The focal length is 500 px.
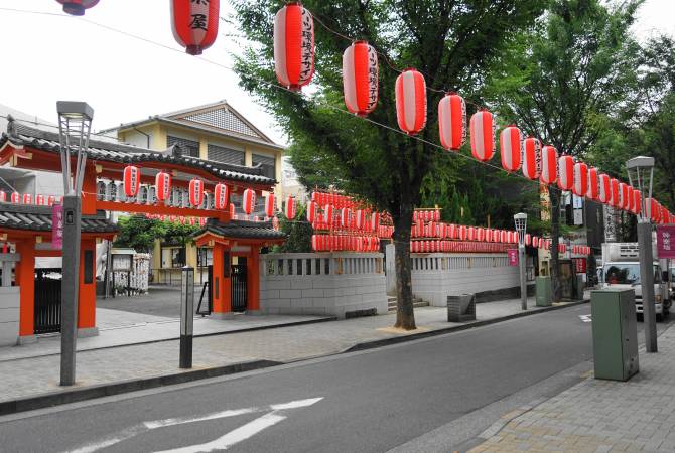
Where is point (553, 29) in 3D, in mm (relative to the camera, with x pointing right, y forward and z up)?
(9968, 23156, 9085)

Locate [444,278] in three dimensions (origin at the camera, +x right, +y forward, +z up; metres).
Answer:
(4.98, 23.28, -2.41)

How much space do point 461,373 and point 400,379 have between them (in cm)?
125

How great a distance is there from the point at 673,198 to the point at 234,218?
23.1 metres

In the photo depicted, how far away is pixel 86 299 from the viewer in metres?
13.3

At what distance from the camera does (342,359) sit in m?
10.8

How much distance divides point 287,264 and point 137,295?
45.7ft

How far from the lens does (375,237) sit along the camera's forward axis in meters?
21.5

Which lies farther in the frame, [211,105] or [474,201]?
[211,105]

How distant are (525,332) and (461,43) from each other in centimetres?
863

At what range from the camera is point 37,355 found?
34.7 feet

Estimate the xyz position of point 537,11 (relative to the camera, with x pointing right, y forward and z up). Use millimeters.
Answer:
(5343, 13414, 5747)

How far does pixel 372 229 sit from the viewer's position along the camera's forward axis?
21.6 metres

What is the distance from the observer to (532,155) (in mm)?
13891

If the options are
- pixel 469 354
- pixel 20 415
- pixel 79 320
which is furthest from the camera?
pixel 79 320

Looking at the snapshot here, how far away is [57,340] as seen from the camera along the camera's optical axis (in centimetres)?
1255

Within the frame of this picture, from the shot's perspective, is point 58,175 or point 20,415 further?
point 58,175

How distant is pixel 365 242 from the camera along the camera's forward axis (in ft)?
66.7

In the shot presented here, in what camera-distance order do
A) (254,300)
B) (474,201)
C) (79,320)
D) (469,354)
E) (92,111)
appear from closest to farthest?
(92,111) → (469,354) → (79,320) → (254,300) → (474,201)

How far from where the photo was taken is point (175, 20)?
6340 mm

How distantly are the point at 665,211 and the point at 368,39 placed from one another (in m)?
18.4

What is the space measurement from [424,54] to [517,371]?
8.60 meters

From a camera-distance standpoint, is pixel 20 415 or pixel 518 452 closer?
pixel 518 452
